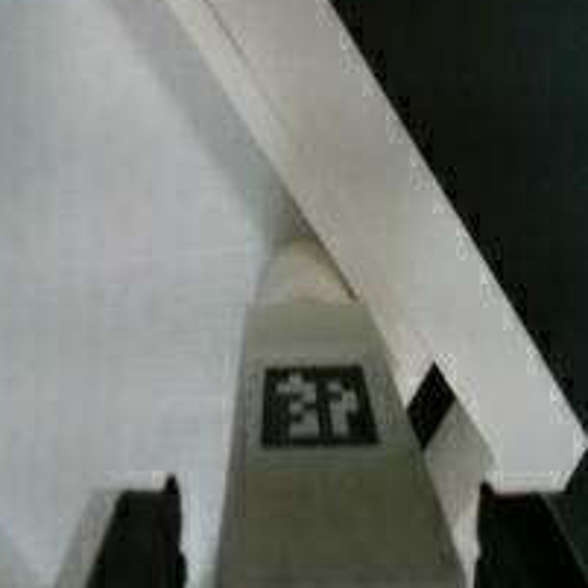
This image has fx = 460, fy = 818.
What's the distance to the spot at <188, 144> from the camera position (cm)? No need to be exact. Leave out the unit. 15
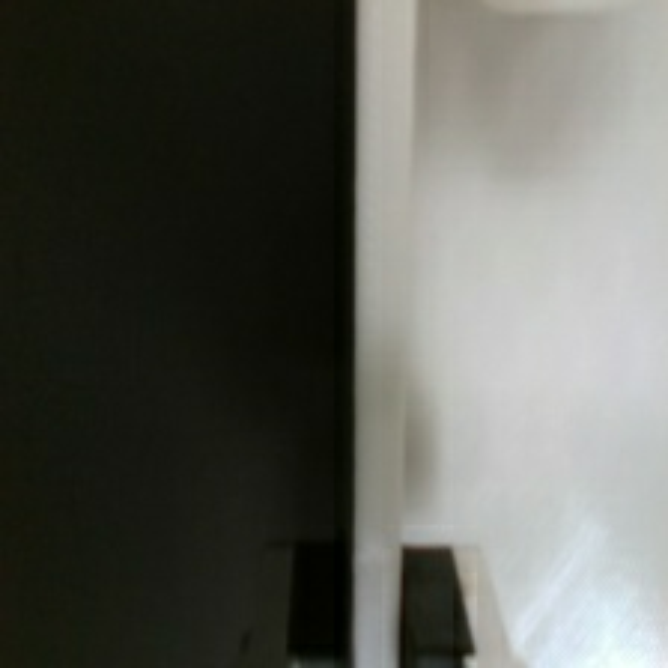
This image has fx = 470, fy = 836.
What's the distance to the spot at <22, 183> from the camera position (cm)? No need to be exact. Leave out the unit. 10
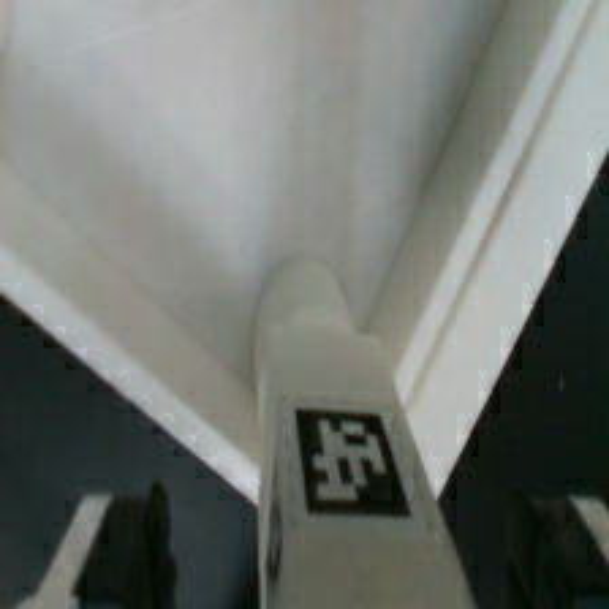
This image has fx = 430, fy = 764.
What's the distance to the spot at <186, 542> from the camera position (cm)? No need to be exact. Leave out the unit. 17
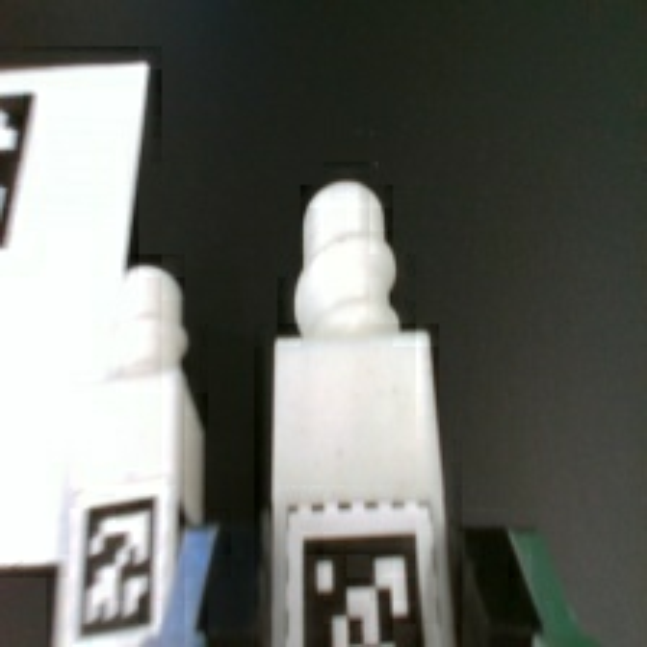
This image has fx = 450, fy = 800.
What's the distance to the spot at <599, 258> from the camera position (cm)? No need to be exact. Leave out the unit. 18
